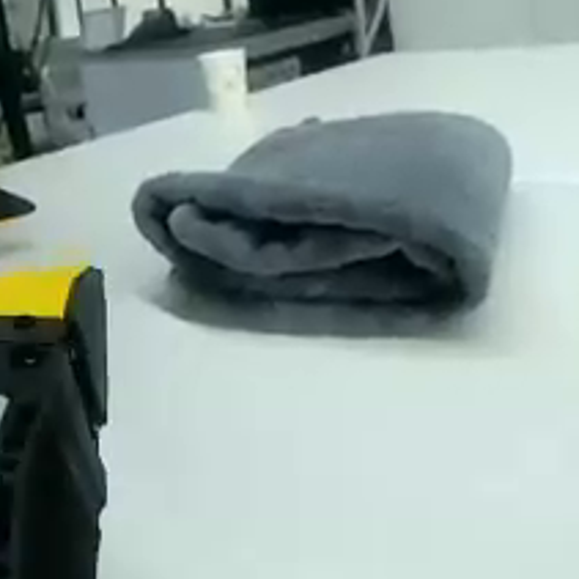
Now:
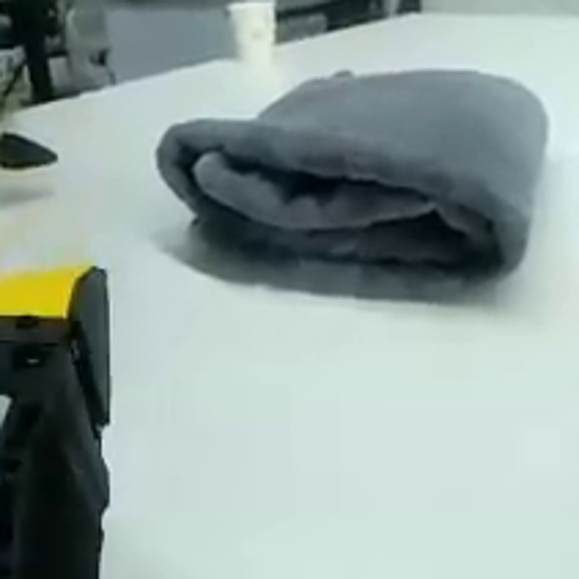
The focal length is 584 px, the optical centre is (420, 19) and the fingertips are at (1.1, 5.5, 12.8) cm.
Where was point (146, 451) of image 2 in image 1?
[137, 486]
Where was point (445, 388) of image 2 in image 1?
[419, 419]
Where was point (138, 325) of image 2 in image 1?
[123, 371]
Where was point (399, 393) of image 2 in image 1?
[375, 426]
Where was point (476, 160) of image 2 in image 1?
[436, 199]
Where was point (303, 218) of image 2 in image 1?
[274, 263]
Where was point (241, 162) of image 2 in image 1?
[213, 213]
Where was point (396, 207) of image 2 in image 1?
[362, 248]
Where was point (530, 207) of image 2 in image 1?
[493, 241]
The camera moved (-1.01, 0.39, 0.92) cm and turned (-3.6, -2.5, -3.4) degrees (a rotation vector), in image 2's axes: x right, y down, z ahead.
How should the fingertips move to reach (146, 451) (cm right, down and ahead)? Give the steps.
In image 1: (137, 486)
Lens distortion: too large to triangulate
Estimated depth ≈ 14.1 cm
Right of the camera ≈ -9.3 cm
Down from the camera ≈ 14.7 cm
From the fingertips = (right, down, depth) - fingertips = (-9.3, 14.7, 14.1) - (1.1, 5.5, 12.8) = (-10.4, 9.2, 1.3) cm
Between the fingers? no
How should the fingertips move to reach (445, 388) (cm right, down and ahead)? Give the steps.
In image 1: (419, 419)
Lens distortion: too large to triangulate
Estimated depth ≈ 18.0 cm
Right of the camera ≈ 0.9 cm
Down from the camera ≈ 13.3 cm
From the fingertips = (right, down, depth) - fingertips = (0.9, 13.3, 18.0) - (1.1, 5.5, 12.8) = (-0.2, 7.8, 5.2) cm
Between the fingers? no
